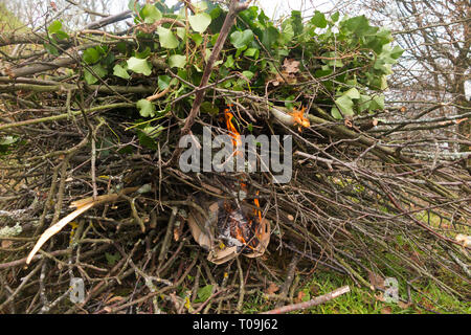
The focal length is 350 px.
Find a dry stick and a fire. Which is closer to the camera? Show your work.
Dry stick: at (311, 302), depth ≈ 109.2 cm
Fire: at (237, 223), depth ≈ 123.8 cm
Compare the depths: 109.2 < 123.8
Answer: dry stick
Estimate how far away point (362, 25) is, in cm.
108.0
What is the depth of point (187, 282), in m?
1.202
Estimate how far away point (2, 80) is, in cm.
89.7
